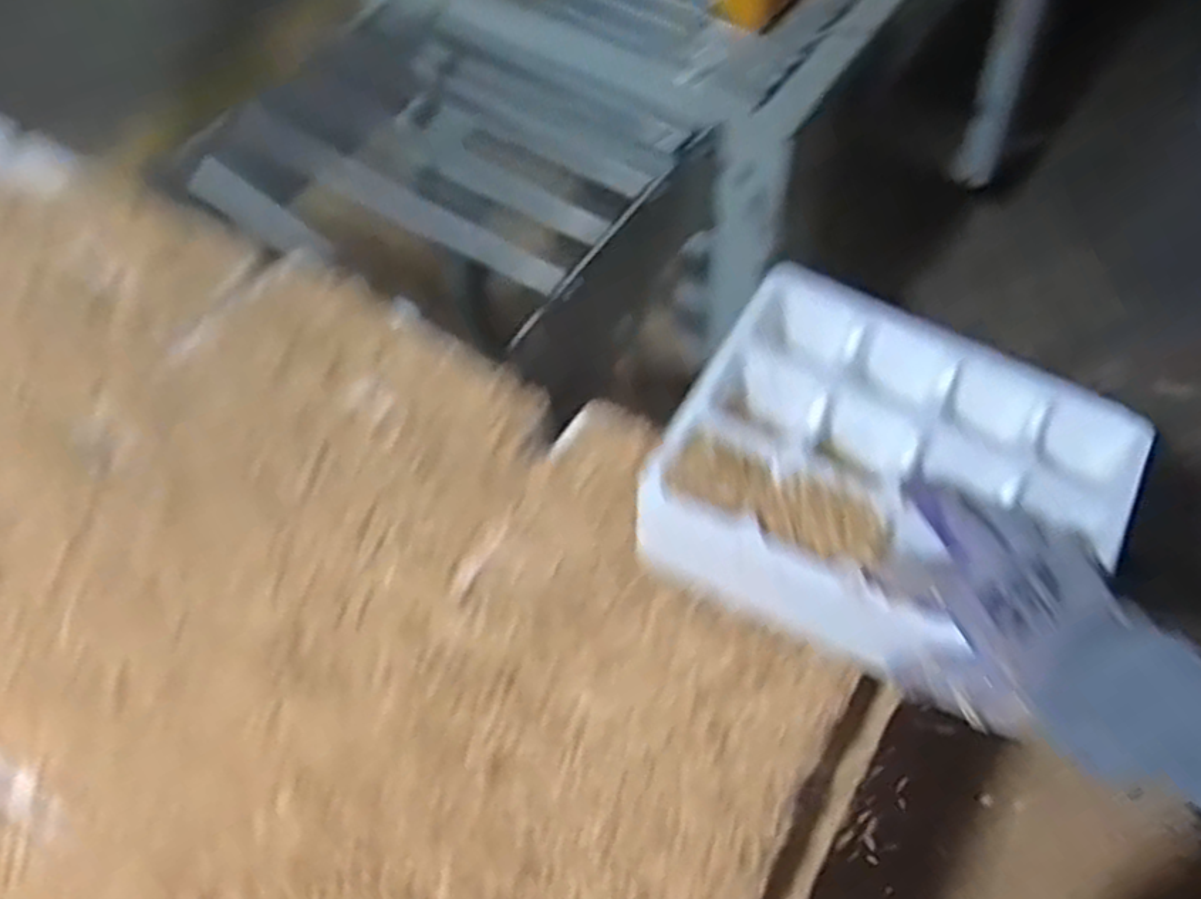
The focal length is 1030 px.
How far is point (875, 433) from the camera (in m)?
0.539
